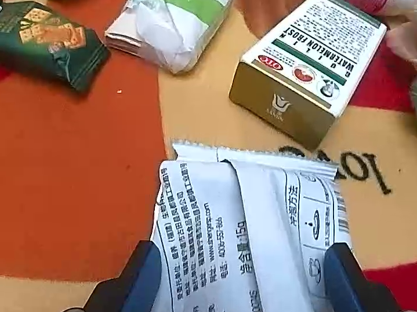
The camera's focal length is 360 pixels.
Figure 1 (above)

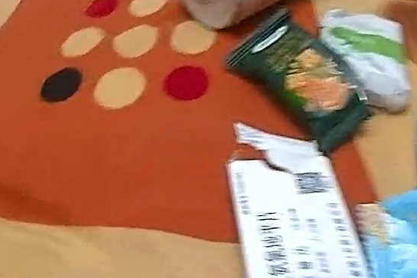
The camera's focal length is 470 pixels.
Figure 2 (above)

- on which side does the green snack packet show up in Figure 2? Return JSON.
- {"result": "right"}
